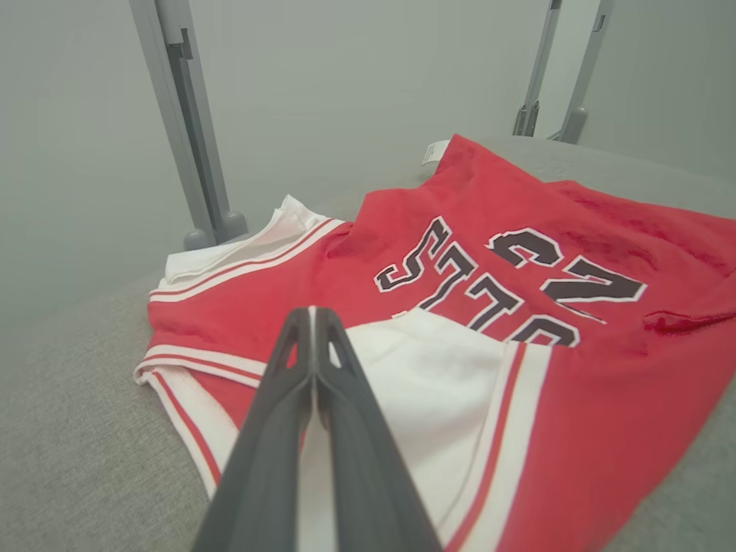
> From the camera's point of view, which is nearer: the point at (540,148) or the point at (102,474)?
point at (102,474)
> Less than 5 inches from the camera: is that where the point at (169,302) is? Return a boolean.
false
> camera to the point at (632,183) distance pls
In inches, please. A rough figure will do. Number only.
15
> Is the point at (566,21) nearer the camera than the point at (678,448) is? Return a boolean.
false
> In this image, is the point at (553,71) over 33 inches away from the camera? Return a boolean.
true
